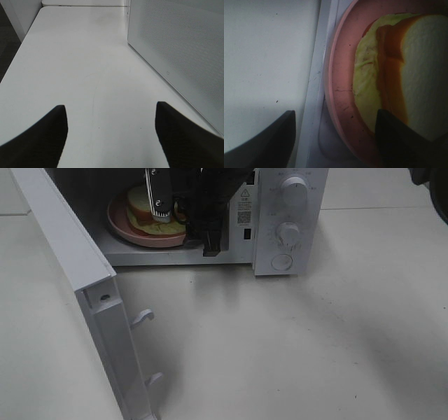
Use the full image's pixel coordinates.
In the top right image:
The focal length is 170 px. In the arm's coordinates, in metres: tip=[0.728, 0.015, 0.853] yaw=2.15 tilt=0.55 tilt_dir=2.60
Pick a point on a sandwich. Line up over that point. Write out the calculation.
Sandwich: pixel (421, 70)
Going straight down, the gripper lands at: (292, 92)
Error right in the picture ≈ 0.107 m
Error up in the picture ≈ 0.032 m
Picture right, in the arm's axes = (cos(yaw), sin(yaw)) = (cos(2.15), sin(2.15)) = (-0.547, 0.837)
Picture up, in the arm's axes = (-sin(yaw), cos(yaw)) = (-0.837, -0.547)
Move = error right · picture right + error up · picture up = 0.107 · (-0.547, 0.837) + 0.032 · (-0.837, -0.547) = (-0.085, 0.072) m
Goal = tip + move = (0.728, 0.015) + (-0.085, 0.072) = (0.643, 0.087) m
Distance to move = √((-0.085)² + 0.072²) = 0.111 m
Lined up before moving (within 0.02 m)? 0.111 ≥ 0.02, so no
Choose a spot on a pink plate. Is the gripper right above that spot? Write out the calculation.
Pink plate: pixel (337, 91)
Going straight down, the gripper lands at: (292, 92)
Error right in the picture ≈ 0.031 m
Error up in the picture ≈ 0.009 m
Picture right, in the arm's axes = (cos(yaw), sin(yaw)) = (cos(2.15), sin(2.15)) = (-0.547, 0.837)
Picture up, in the arm's axes = (-sin(yaw), cos(yaw)) = (-0.837, -0.547)
Move = error right · picture right + error up · picture up = 0.031 · (-0.547, 0.837) + 0.009 · (-0.837, -0.547) = (-0.024, 0.021) m
Goal = tip + move = (0.728, 0.015) + (-0.024, 0.021) = (0.704, 0.036) m
Distance to move = √((-0.024)² + 0.021²) = 0.032 m
Lined up (within 0.02 m)? 0.032 ≥ 0.02, so no
